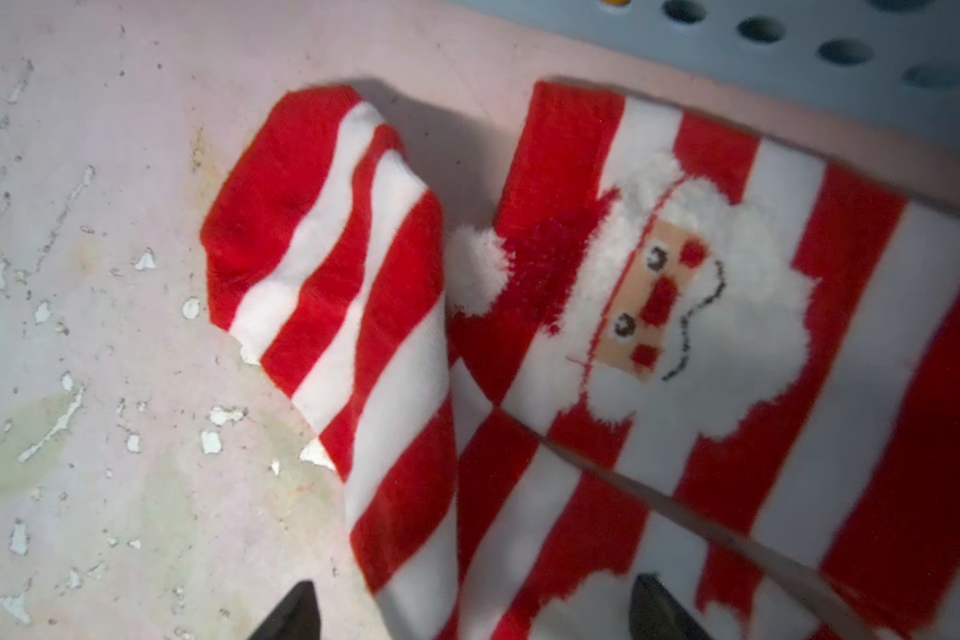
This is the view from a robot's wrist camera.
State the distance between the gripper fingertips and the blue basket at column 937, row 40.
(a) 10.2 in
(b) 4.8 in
b
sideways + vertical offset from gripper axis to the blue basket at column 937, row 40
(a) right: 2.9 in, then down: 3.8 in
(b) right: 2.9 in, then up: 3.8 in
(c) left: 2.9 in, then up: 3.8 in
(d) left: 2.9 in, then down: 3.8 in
b
